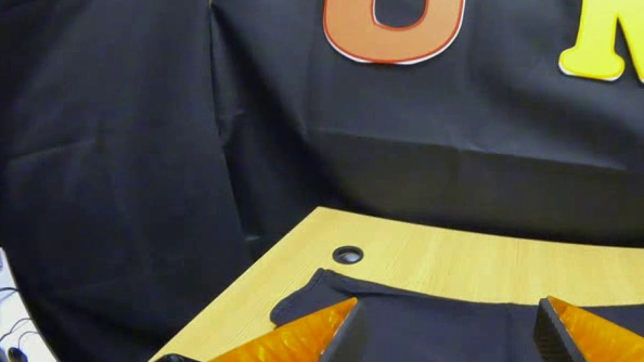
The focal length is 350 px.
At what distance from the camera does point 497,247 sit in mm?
512

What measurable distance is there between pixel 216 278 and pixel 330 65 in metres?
0.622

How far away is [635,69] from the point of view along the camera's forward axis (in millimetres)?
327

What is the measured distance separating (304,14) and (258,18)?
0.102 m

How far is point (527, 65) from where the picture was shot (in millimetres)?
424

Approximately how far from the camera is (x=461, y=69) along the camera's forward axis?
0.488m

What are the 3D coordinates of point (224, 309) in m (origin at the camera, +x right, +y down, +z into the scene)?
(-0.154, 0.198, 0.454)

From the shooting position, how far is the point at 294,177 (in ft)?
2.512

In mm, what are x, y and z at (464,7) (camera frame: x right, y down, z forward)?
(198, -314, 447)

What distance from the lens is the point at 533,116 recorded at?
44.6 centimetres

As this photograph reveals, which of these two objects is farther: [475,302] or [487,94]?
[487,94]

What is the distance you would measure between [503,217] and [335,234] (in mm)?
304

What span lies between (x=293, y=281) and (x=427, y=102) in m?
0.385

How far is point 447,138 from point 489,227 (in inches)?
8.10

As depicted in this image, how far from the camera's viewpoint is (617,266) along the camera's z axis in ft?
1.275

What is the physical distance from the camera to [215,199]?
79.6 cm

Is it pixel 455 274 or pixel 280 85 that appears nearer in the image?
pixel 455 274

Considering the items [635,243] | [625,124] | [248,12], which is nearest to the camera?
[625,124]

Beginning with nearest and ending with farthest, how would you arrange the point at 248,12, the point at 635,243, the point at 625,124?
1. the point at 625,124
2. the point at 635,243
3. the point at 248,12

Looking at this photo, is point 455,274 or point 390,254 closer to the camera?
point 455,274

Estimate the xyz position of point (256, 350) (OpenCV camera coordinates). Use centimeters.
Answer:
(-2.9, 6.5, 10.9)

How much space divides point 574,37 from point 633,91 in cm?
13.6

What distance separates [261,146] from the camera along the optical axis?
770mm
